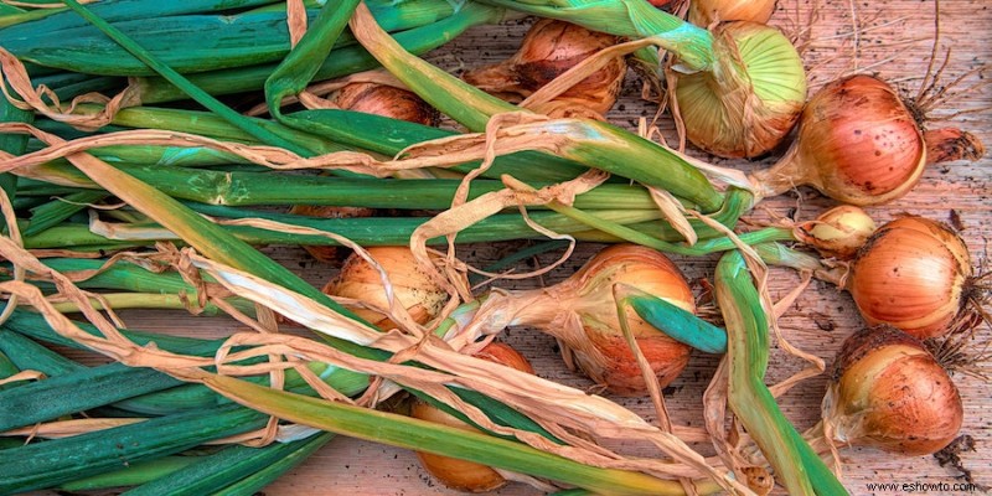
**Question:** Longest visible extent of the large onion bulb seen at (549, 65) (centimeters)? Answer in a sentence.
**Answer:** A ruler laid along the large onion bulb seen at (549, 65) would read about 8.3 centimeters.

